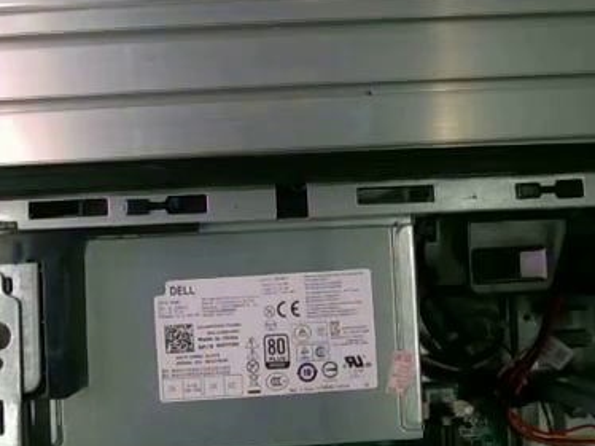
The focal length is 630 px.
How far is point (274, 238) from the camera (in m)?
0.22
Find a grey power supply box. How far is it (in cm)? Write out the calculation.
Location: (258, 335)
Endpoints: (87, 344), (416, 329)
Span in pixels = √((416 − 87)² + (344 − 329)²) = 329 px
Real span ≈ 11.6 cm
Depth = focal length × real span ÷ span in pixels = 630 × 11.6 ÷ 329 = 22.2 cm
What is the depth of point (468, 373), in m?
0.35
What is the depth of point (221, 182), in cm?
21.3
